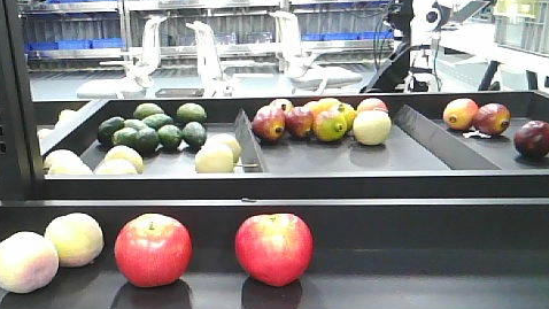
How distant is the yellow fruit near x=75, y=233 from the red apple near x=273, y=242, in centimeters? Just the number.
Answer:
27.1
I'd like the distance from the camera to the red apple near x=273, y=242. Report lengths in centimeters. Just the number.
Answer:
69.2
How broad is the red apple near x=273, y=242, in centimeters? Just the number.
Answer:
9.6
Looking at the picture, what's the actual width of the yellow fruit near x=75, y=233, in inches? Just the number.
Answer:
2.6
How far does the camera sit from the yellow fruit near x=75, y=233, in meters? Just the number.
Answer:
0.773
